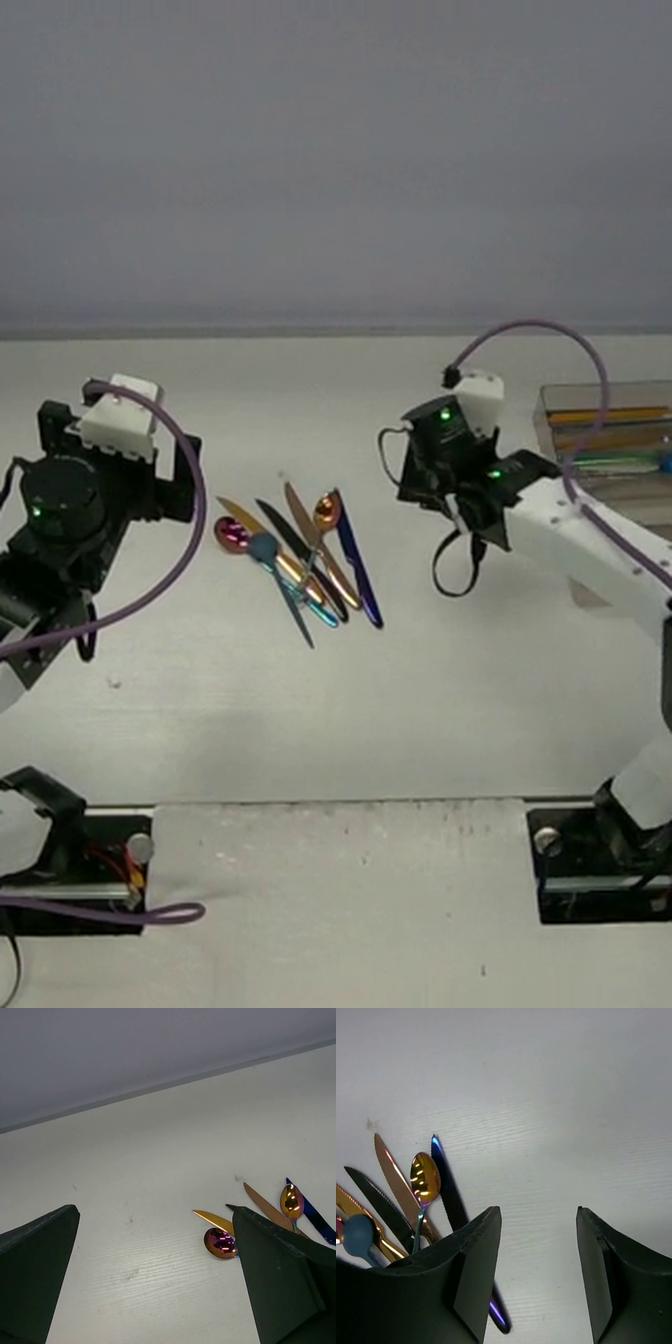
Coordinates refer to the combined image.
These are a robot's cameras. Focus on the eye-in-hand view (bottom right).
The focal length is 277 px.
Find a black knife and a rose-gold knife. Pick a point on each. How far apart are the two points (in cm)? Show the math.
Black knife: at (377, 1202), depth: about 28.9 cm
Rose-gold knife: at (394, 1170), depth: about 28.8 cm
Gap in the image plane: about 3.8 cm
Depth gap = 28.9 - 28.8 = 0.1 cm
Total distance = sqrt(gap in the image plane^2 + depth gap^2) = sqrt(3.8^2 + 0.1^2) = 3.8 cm
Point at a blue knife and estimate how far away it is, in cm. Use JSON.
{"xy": [448, 1191], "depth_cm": 27.8}
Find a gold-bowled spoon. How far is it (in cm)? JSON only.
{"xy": [425, 1178], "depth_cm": 26.9}
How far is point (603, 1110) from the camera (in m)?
0.260
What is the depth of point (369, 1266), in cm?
29.1
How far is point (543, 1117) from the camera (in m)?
0.268
